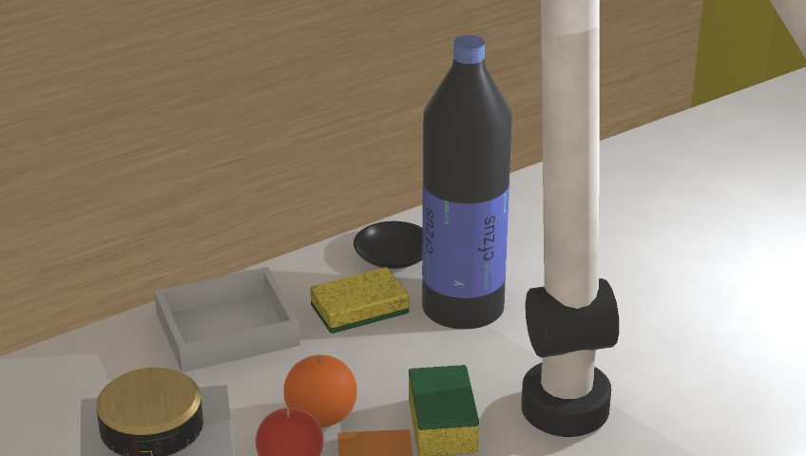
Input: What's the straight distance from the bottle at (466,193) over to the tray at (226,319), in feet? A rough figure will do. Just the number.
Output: 1
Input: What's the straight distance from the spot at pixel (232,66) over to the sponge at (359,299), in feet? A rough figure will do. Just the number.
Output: 8
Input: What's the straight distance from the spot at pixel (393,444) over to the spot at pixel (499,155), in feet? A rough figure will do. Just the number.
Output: 1
